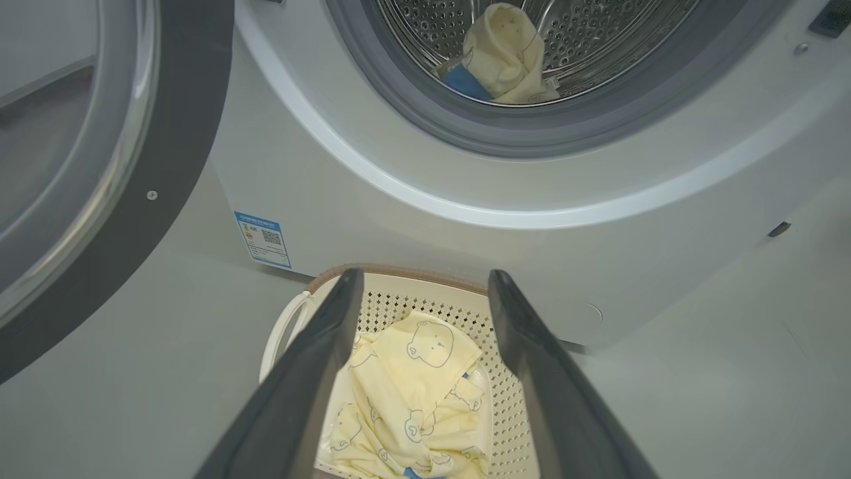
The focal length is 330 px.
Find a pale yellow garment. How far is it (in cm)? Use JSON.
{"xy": [409, 421], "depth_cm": 37.1}
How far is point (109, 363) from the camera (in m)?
0.415
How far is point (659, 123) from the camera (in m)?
0.272
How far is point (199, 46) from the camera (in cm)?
20.7
